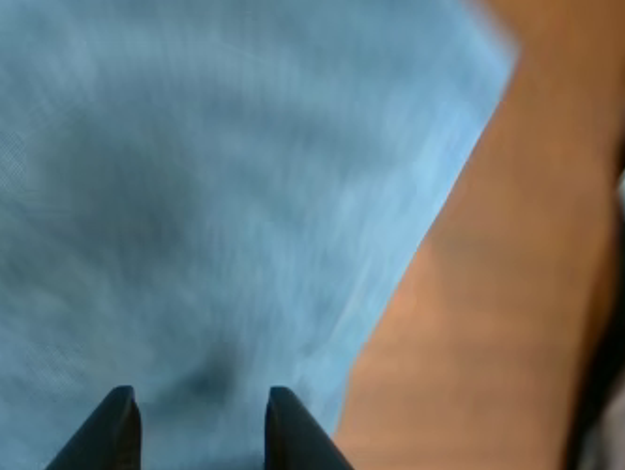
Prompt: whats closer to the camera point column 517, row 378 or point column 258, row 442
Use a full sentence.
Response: Measured from the camera, the closer of point column 517, row 378 and point column 258, row 442 is point column 258, row 442.

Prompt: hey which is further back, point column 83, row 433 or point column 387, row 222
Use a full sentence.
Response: Of the pair point column 83, row 433 and point column 387, row 222, the one farther out is point column 387, row 222.

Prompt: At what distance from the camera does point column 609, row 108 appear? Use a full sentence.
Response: The distance between the camera and point column 609, row 108 comes out to 504 mm.

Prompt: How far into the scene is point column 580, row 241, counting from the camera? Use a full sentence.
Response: From where the picture was taken, point column 580, row 241 is about 497 mm away.

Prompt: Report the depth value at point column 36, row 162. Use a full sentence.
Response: The camera sees point column 36, row 162 at a depth of 195 mm.

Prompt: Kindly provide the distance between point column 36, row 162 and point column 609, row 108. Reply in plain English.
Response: Straight-line distance, point column 36, row 162 to point column 609, row 108: 449 mm.

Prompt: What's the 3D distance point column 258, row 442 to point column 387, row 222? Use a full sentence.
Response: The real-world distance between point column 258, row 442 and point column 387, row 222 is approximately 129 mm.

